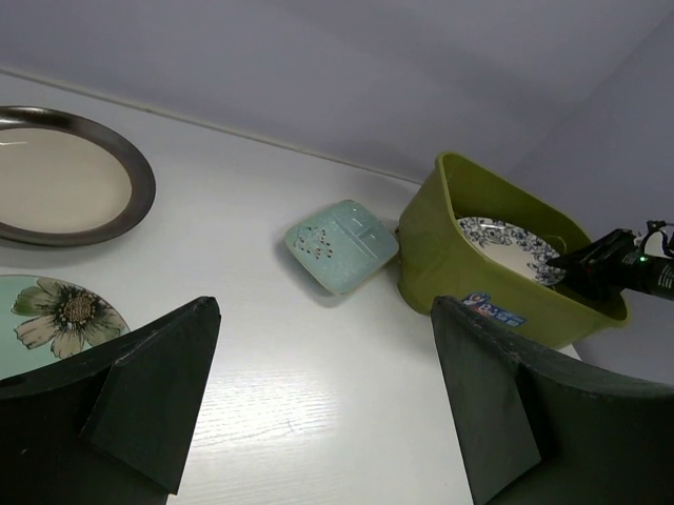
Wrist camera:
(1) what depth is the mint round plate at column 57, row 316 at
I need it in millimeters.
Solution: 397
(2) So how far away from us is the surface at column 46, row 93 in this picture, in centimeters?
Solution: 57.4
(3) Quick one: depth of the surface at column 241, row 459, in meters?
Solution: 0.406
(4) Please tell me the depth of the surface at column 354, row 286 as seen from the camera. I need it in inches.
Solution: 24.2
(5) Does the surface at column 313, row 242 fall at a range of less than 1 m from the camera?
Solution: yep
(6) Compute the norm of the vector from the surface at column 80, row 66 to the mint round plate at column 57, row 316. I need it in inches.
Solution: 16.0
